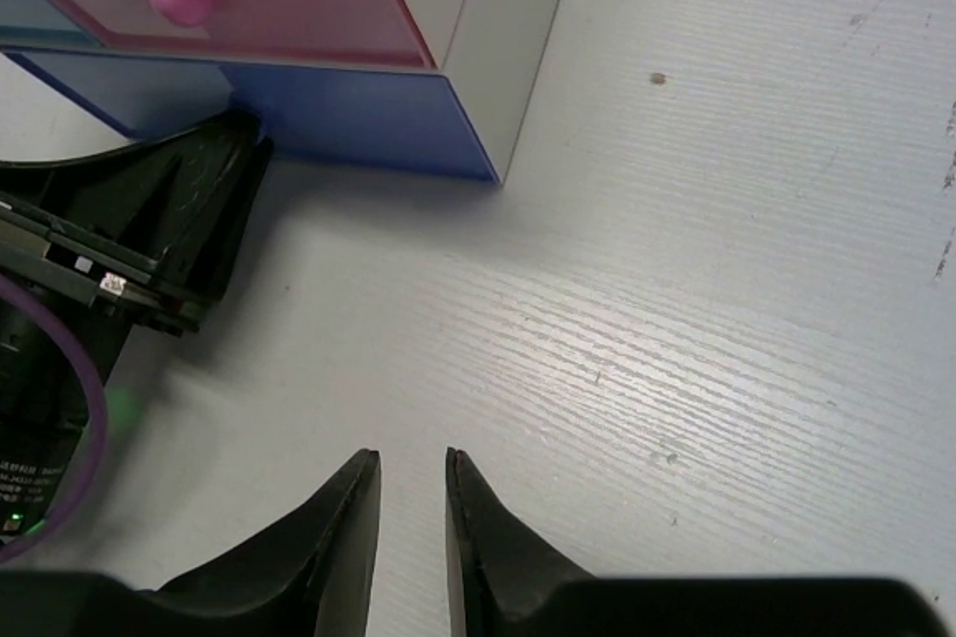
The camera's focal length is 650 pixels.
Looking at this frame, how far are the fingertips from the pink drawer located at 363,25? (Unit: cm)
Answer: 14.0 centimetres.
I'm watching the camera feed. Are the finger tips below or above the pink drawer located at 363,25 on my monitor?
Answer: Below.
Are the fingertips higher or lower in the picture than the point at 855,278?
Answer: Lower.
